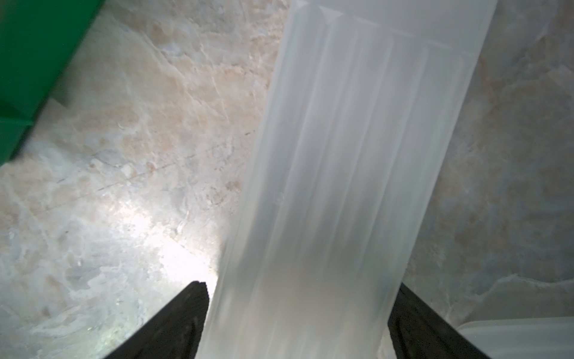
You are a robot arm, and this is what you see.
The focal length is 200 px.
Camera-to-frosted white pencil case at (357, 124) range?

9.9cm

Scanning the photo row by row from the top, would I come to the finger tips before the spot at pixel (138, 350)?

yes

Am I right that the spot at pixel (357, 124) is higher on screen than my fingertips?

yes

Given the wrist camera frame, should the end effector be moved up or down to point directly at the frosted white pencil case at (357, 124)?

up

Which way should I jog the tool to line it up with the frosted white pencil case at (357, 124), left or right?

right

